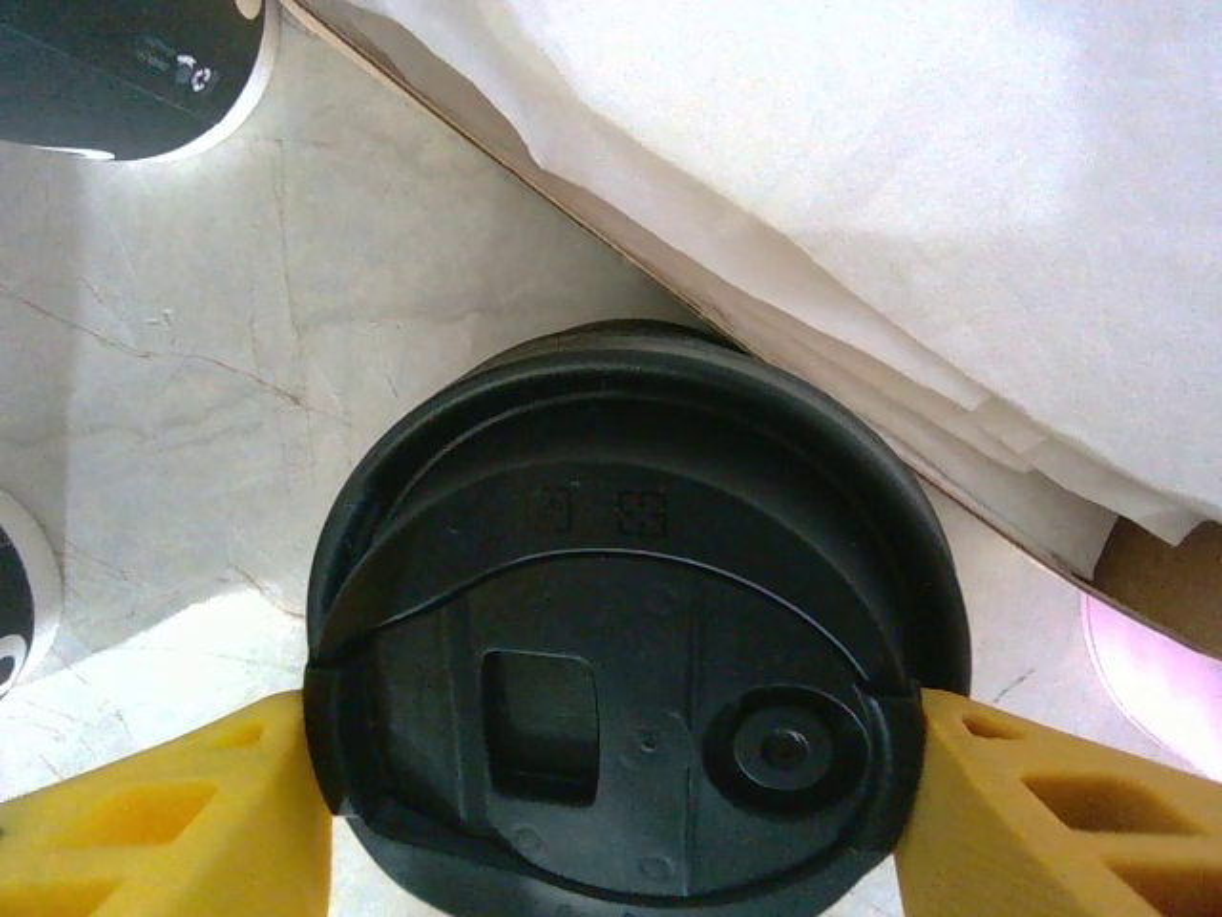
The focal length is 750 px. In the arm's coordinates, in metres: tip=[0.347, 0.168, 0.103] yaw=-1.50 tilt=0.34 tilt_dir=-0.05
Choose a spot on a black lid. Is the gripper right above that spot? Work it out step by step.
Black lid: at (634, 597)
Spot straight below the gripper: (614, 744)
Error right in the picture ≈ 0.002 m
Error up in the picture ≈ 0.021 m
Picture right, in the arm's axes = (cos(yaw), sin(yaw)) = (cos(-1.50), sin(-1.50)) = (0.071, -0.997)
Picture up, in the arm's axes = (-sin(yaw), cos(yaw)) = (0.997, 0.071)
Move = error right × picture right + error up × picture up = 0.002 × (0.071, -0.997) + 0.021 × (0.997, 0.071) = (0.021, -0.001) m
Goal = tip + move = (0.347, 0.168) + (0.021, -0.001) = (0.368, 0.167) m
Distance to move = √(0.021² + (-0.001)²) = 0.021 m
Lined up (within 0.02 m)? 0.021 ≥ 0.02, so no
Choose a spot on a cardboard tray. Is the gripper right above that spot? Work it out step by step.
Cardboard tray: at (1169, 587)
Spot straight below the gripper: (614, 744)
Error right in the picture ≈ 0.106 m
Error up in the picture ≈ 0.005 m
Picture right, in the arm's axes = (cos(yaw), sin(yaw)) = (cos(-1.50), sin(-1.50)) = (0.071, -0.997)
Picture up, in the arm's axes = (-sin(yaw), cos(yaw)) = (0.997, 0.071)
Move = error right × picture right + error up × picture up = 0.106 × (0.071, -0.997) + 0.005 × (0.997, 0.071) = (0.013, -0.105) m
Goal = tip + move = (0.347, 0.168) + (0.013, -0.105) = (0.360, 0.063) m
Distance to move = √(0.013² + (-0.105)²) = 0.106 m
Lined up (within 0.02 m)? 0.106 ≥ 0.02, so no
